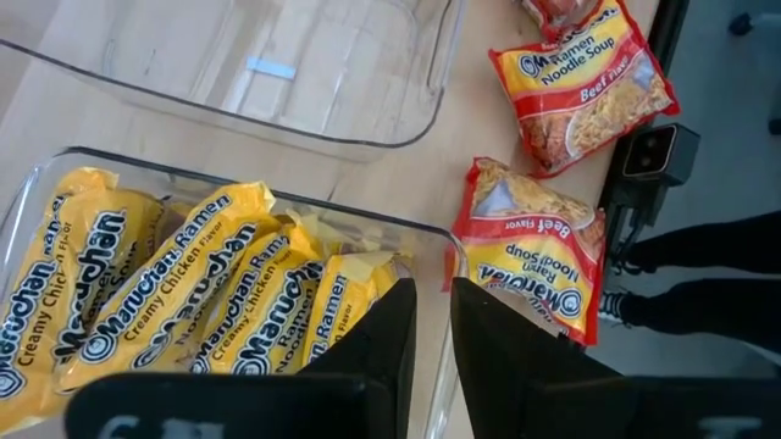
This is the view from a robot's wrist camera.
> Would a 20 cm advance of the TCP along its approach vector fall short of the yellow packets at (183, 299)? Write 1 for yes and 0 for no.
0
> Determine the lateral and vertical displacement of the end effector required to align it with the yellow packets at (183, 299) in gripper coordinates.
Left: 4.7 in, down: 2.0 in
